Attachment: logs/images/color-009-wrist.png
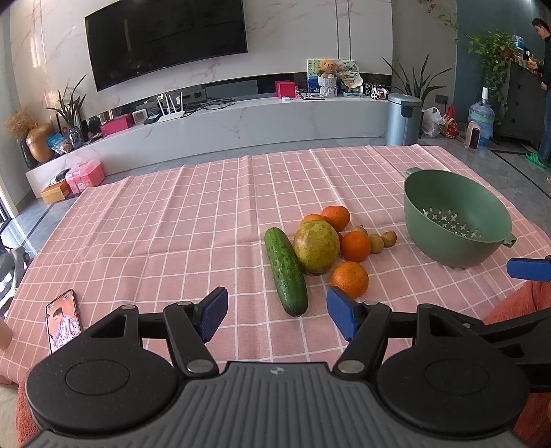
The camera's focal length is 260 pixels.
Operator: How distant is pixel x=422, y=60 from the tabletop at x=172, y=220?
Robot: That's roughly 2.363m.
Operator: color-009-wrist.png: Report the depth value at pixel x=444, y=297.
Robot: Close to 0.283m.
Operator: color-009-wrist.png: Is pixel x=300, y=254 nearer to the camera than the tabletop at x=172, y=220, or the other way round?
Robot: Pixel x=300, y=254 is closer.
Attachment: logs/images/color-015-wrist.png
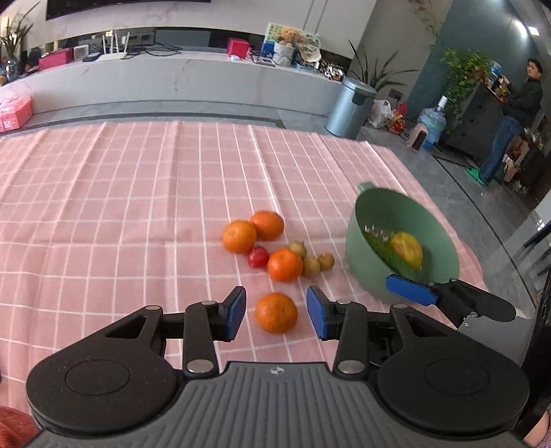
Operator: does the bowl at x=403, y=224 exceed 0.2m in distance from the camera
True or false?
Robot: True.
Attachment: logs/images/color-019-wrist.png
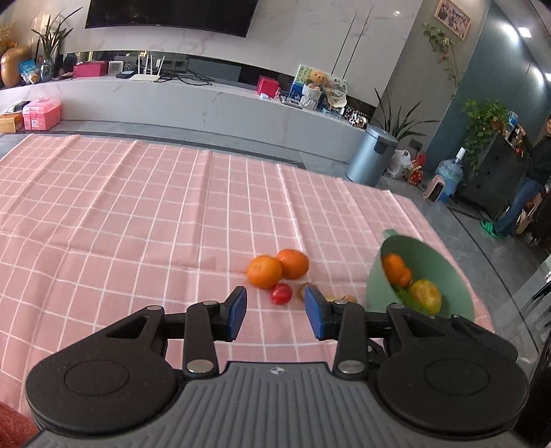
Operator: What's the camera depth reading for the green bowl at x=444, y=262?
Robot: I'd estimate 0.372m.
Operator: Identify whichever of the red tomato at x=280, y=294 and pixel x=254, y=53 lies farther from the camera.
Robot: Farther: pixel x=254, y=53
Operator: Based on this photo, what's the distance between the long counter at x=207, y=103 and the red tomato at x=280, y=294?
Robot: I get 1.528m.
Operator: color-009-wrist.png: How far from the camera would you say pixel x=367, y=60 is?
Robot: Estimated at 1.612m.
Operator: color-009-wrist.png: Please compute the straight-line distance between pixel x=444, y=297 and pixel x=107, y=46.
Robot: roughly 2.227m
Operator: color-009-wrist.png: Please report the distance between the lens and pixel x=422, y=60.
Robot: Pixel x=422, y=60 sits about 1.591m away.
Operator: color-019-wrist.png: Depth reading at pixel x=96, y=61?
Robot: I'd estimate 1.228m.
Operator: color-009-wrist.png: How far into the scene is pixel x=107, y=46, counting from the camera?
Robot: Maybe 1.187m.
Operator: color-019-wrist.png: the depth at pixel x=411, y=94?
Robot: Roughly 1.774m from the viewpoint.
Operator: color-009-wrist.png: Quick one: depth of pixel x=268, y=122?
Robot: Maybe 1.670m.
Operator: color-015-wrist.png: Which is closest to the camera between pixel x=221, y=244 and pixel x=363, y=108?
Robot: Pixel x=221, y=244, it seems.
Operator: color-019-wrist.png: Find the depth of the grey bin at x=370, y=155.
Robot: It's 1.528m away.
